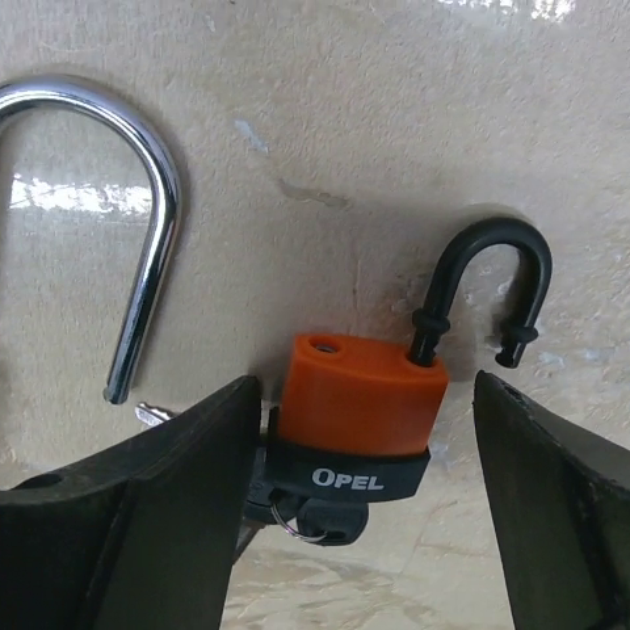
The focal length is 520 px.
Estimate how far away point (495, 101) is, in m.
0.115
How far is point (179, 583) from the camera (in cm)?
8.6
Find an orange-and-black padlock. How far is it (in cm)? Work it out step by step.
Pixel: (351, 427)
Edge pixels: (293, 492), (513, 218)
Apparent size = sqrt((513 - 293)**2 + (492 - 218)**2) = 351 px
True size ~ 9.3 cm
Distance = focal length * true size / apparent size = 520 * 9.3 / 351 = 13.8 cm
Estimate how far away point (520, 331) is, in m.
0.141
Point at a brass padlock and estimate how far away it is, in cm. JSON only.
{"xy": [0, 104], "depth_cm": 10.3}
